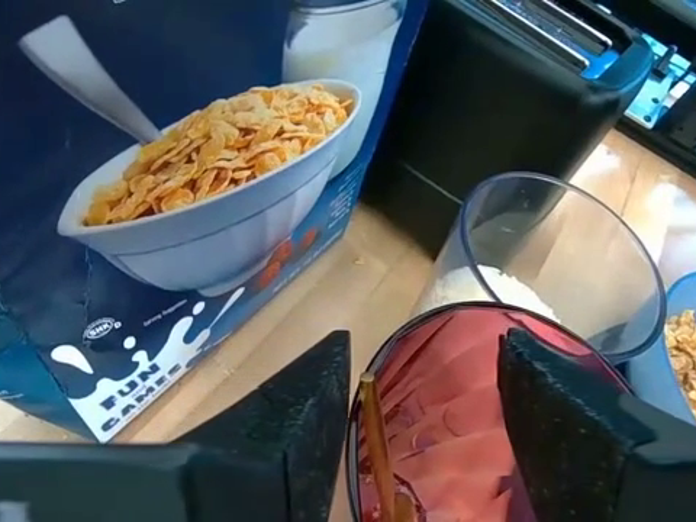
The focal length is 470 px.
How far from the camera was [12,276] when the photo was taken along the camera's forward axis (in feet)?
0.47

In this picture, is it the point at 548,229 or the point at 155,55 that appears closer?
the point at 155,55

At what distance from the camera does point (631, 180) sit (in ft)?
1.59

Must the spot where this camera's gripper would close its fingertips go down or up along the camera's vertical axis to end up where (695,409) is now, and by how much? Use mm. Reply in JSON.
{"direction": "down", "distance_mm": 69}

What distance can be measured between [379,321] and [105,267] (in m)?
0.18

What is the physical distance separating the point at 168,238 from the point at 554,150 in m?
0.21

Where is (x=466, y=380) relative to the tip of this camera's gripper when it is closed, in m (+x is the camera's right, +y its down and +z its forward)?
(0.018, 0.015, 0.029)

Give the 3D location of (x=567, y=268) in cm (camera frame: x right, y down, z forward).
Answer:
(10.3, 0.4, 21.2)

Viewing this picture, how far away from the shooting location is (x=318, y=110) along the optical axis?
0.673 ft

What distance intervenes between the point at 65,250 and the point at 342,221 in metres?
0.18

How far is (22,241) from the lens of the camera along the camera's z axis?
0.461ft

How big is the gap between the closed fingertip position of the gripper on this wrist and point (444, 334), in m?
0.03

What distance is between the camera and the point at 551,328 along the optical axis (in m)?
0.13

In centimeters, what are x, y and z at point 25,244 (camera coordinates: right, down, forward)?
(-9.4, -0.5, 14.2)

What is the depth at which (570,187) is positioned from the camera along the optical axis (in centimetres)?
19.4

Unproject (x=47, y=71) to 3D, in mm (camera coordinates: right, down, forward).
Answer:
(-70, -44, 113)

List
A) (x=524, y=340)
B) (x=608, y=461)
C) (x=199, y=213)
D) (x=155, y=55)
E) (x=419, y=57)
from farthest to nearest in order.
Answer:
(x=419, y=57)
(x=199, y=213)
(x=155, y=55)
(x=524, y=340)
(x=608, y=461)

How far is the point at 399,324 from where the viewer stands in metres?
0.32

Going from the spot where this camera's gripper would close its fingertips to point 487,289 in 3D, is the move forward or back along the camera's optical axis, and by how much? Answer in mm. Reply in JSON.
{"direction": "forward", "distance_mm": 44}

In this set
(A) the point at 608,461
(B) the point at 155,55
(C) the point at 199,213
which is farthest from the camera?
(C) the point at 199,213

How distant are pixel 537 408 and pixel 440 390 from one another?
0.191 feet

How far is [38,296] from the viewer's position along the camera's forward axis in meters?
0.16

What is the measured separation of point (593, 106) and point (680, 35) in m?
0.63

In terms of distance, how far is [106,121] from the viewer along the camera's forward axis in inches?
5.40

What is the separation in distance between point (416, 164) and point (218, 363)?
0.18 meters

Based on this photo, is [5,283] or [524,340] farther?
[5,283]
